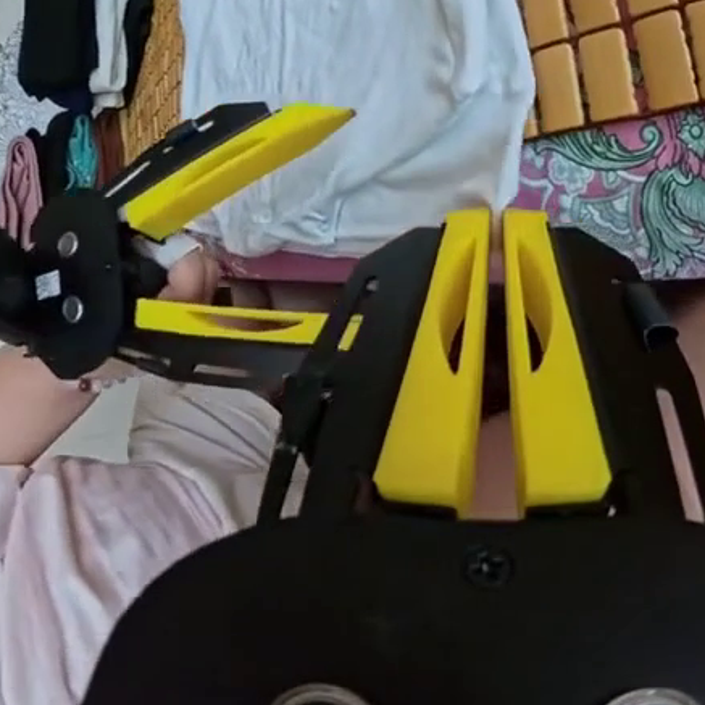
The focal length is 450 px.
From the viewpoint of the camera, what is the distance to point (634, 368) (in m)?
0.07

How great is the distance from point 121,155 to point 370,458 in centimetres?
106.0

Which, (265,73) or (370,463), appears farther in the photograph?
(265,73)

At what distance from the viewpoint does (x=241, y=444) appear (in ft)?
1.55

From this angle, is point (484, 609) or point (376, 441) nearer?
point (484, 609)

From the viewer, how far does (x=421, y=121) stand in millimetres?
217

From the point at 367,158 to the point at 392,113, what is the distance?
0.112 ft

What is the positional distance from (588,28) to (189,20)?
0.50 m

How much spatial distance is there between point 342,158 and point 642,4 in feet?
0.67

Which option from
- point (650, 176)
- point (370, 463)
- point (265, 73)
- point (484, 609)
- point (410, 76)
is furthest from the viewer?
point (265, 73)

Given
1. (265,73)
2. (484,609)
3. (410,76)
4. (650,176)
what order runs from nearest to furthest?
1. (484,609)
2. (650,176)
3. (410,76)
4. (265,73)

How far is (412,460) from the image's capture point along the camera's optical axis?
0.07 metres

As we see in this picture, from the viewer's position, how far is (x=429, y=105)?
0.685ft

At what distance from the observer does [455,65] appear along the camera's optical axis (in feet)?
0.60

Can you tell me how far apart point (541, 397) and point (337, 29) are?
28.9cm

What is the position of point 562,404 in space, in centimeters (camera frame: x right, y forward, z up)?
(3.3, 6.8, -1.0)

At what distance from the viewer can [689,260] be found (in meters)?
0.16

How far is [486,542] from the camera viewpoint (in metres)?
0.05

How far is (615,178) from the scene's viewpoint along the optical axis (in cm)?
15.6

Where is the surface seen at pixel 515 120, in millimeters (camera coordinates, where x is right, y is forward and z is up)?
(69, 169, 100)

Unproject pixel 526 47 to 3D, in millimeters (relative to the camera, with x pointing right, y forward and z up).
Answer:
(72, 154, 132)

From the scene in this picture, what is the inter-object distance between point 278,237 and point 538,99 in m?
0.26

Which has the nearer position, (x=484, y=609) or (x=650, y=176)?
(x=484, y=609)
